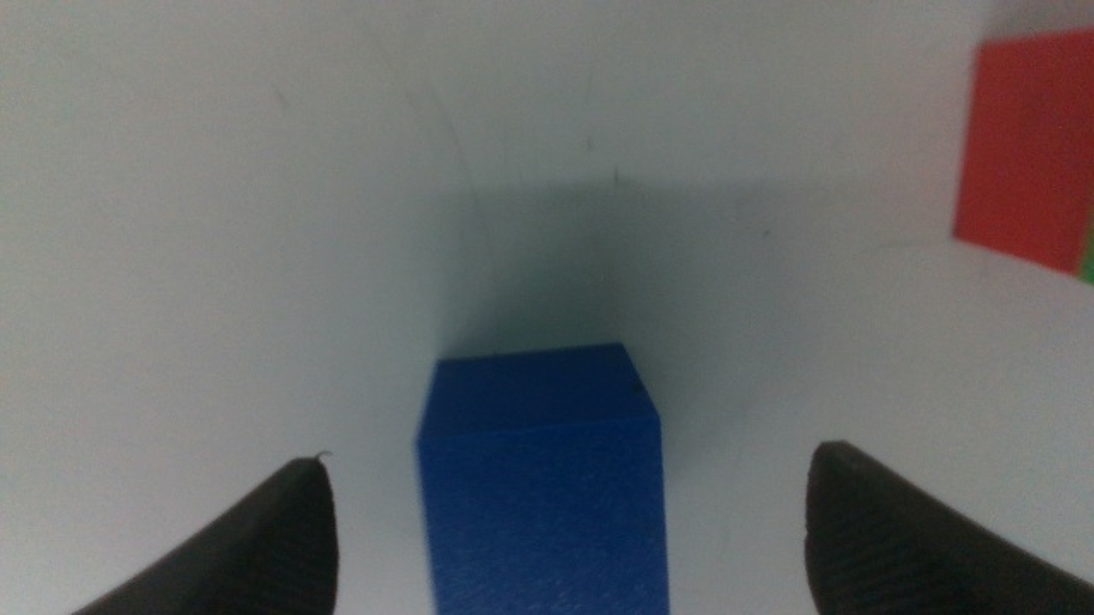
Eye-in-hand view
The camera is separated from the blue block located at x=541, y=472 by six inches.
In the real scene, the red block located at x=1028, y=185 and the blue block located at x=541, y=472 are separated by five inches, point to point.
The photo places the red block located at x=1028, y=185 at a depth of seven inches.
